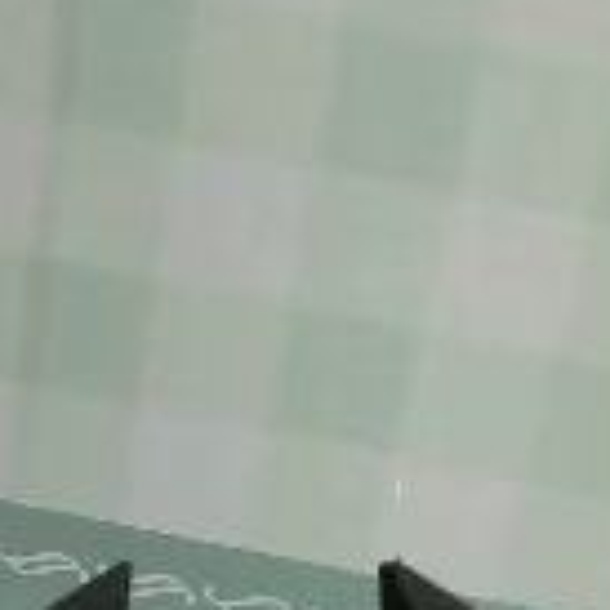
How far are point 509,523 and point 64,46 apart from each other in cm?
19.4

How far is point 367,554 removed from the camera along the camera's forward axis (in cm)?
31.9

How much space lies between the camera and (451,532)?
0.315 m

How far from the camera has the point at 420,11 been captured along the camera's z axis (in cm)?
28.6

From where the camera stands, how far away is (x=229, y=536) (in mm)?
320

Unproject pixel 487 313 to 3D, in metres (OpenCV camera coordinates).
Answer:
(0.053, 0.003, 0.302)

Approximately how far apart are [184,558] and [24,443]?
2.50 inches

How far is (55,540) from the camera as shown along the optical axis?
32.5cm

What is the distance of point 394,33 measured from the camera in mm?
288

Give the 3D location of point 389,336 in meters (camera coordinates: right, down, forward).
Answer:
(0.025, 0.009, 0.305)

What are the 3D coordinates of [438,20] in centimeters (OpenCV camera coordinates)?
(3.6, -7.7, 28.6)

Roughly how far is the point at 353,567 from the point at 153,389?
0.085 metres

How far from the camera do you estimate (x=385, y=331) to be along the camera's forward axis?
0.305 meters

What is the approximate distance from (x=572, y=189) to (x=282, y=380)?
0.099 metres

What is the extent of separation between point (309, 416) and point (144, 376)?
52 mm

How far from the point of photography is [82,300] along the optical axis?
0.310 meters

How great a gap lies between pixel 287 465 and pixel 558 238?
105 mm

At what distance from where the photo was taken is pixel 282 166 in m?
0.297
